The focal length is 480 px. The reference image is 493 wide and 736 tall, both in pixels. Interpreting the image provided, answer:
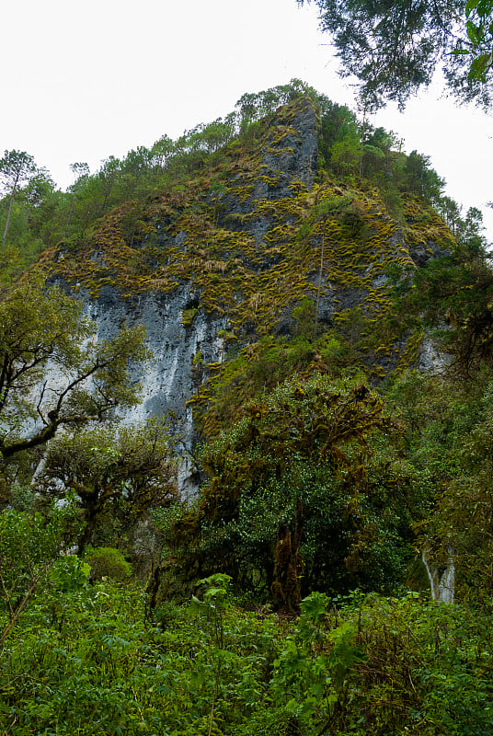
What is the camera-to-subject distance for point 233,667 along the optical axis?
4.57 m

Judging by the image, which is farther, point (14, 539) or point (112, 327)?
point (112, 327)

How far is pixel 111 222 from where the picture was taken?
156 feet

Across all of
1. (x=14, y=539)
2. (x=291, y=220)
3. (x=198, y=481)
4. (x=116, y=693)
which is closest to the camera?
(x=116, y=693)

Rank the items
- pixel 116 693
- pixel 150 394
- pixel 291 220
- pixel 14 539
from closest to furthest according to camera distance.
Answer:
pixel 116 693, pixel 14 539, pixel 150 394, pixel 291 220

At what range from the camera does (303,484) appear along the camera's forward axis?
40.2 ft

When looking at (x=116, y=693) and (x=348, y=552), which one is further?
(x=348, y=552)

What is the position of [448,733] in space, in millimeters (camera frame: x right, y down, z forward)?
(1428, 2587, 3367)

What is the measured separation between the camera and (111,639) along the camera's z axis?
12.3 feet

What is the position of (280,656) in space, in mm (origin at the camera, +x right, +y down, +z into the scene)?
(294, 2454, 4051)

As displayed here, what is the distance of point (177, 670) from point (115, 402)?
12.3m

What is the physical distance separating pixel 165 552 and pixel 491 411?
10502 mm

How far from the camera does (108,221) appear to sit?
47.8 metres

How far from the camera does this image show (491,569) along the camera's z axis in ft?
17.2

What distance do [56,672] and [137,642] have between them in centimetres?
97

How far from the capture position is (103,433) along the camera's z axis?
67.0ft

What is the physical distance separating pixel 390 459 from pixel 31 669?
11691mm

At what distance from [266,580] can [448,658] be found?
10022 millimetres

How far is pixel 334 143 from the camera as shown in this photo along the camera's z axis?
46.3 meters

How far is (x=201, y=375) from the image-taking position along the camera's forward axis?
3294cm

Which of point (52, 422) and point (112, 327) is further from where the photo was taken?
point (112, 327)

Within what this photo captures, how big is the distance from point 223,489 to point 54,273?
34.4m

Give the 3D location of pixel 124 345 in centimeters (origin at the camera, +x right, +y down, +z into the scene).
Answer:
(-420, -78, 1641)
